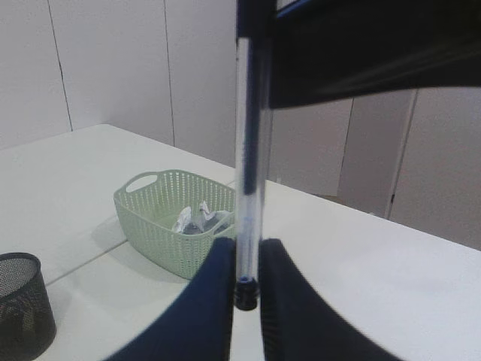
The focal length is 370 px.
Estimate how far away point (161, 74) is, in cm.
140.5
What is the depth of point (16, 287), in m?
0.467
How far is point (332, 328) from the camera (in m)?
0.071
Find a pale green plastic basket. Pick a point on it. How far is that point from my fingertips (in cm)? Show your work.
Where the fingertips would meet: pixel (247, 265), depth ~ 12.0 cm
Pale green plastic basket: pixel (149, 210), depth ~ 68.7 cm
Forward = object depth - fingertip depth = 68.7 - 12.0 = 56.7 cm
Right of the fingertips ~ -17.2 cm
Down from the fingertips ~ 4.6 cm
Straight-line distance = sqrt(forward**2 + right**2 + down**2) = sqrt(56.7**2 + (-17.2)**2 + 4.6**2) = 59.4 cm
